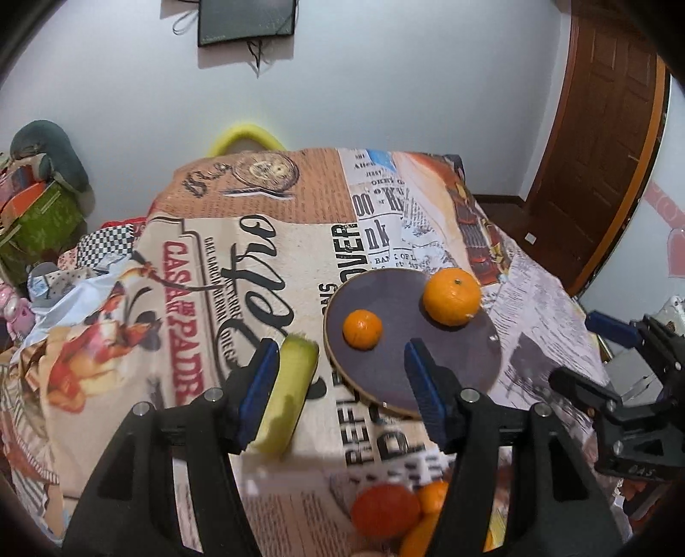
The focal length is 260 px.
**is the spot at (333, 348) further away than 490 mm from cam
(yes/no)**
no

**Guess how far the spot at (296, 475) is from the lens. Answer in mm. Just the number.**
163

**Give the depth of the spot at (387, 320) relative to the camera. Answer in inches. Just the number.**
10.9

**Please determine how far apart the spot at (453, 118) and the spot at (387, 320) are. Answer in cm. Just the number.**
147.2

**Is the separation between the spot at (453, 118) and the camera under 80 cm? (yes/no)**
no

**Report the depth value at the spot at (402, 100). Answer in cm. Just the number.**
109.9

